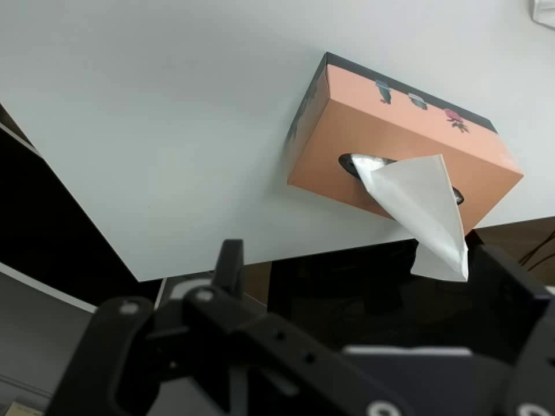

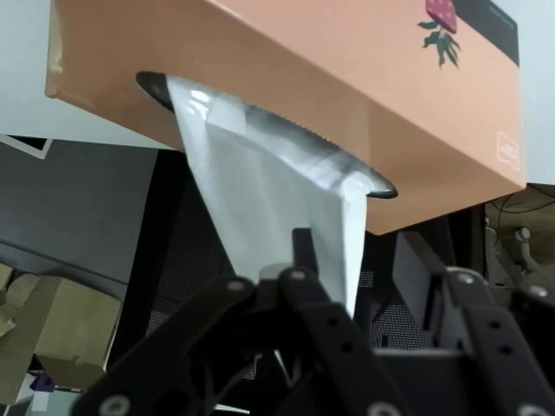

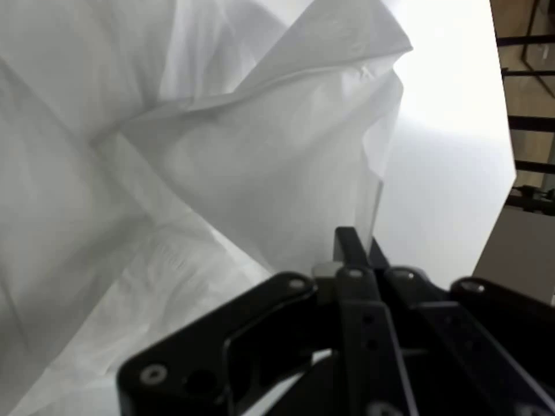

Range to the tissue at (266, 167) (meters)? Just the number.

0.181

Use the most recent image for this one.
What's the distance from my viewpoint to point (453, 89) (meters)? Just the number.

0.393

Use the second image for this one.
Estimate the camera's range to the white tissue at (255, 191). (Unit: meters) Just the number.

0.201

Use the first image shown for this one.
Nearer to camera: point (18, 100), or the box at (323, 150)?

box at (323, 150)

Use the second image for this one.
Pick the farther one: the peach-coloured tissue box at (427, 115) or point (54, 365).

point (54, 365)

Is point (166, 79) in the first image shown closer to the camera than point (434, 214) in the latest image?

no

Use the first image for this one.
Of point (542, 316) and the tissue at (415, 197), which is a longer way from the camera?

tissue at (415, 197)

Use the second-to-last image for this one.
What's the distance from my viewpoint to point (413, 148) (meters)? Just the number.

0.210

